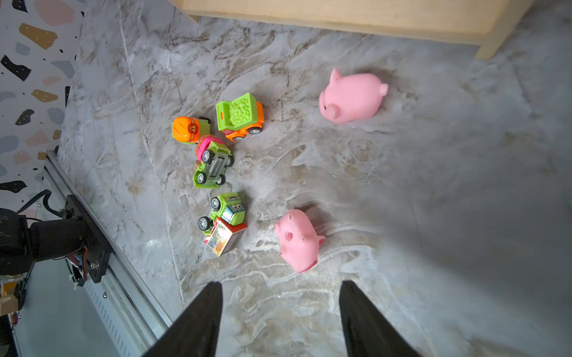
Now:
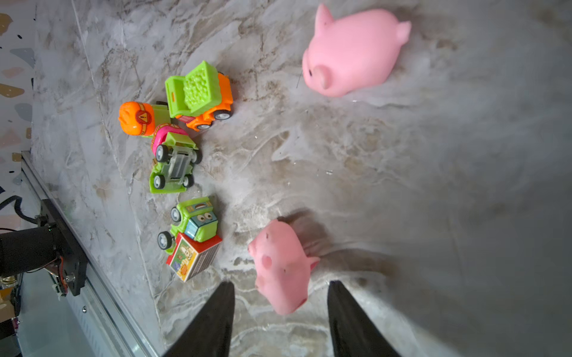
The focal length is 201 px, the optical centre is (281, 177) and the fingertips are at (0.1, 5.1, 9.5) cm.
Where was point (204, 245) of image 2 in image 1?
[236, 228]
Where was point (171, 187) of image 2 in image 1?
[208, 184]
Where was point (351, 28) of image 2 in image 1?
[353, 83]
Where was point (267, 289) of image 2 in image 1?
[289, 255]
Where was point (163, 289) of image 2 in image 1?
[189, 271]
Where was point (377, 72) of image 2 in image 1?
[368, 111]
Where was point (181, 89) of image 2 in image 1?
[227, 110]
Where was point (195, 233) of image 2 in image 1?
[230, 218]
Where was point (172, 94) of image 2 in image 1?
[221, 113]
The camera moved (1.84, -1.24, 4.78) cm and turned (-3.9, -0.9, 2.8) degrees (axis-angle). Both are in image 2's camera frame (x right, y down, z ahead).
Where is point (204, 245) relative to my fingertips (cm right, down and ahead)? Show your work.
In image 1: (236, 228)
Lens distortion: small
Without the rotation = (236, 228) rotated by (3.9, 0.9, -2.8) degrees = (242, 216)
Disparity in x = 242 − 204 = 38 px
Pixels from centre = 242 − 281 = -39 px
Depth = (focal length × move right − pixels from centre × move ahead) / disparity = (201 × 1.84 − (-39) × 4.78) / 38 = (369.84 − (-186.42)) / 38 = 556.26 / 38 = 14.6 cm
Right of the camera ≈ -5.6 cm
Down from the camera ≈ 4.7 cm
From the fingertips = (right, down, depth) − fingertips = (-5.6, 4.7, 14.6) − (0.1, 5.1, 9.5) = (-5.7, -0.4, 5.1) cm
Between the fingers? no
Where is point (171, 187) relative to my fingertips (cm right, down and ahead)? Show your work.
In image 1: (208, 184)
Lens distortion: small
Without the rotation = (208, 184) rotated by (3.9, 0.9, -2.8) degrees = (212, 174)
Disparity in x = 212 − 171 = 41 px
Pixels from centre = 212 − 281 = -69 px
Depth = (focal length × move right − pixels from centre × move ahead) / disparity = (201 × 1.84 − (-69) × 4.78) / 41 = (369.84 − (-329.82)) / 41 = 699.66 / 41 = 17.1 cm
Right of the camera = (x − centre x) × depth / focal length = (171 − 281) × 17.1 / 201 = -9.4 cm
Down from the camera = (y − centre y) × depth / focal length = (187 − 177) × 17.1 / 201 = 0.9 cm
From the fingertips = (right, down, depth) − fingertips = (-9.4, 0.9, 17.1) − (0.1, 5.1, 9.5) = (-9.5, -4.2, 7.6) cm
Between the fingers? no
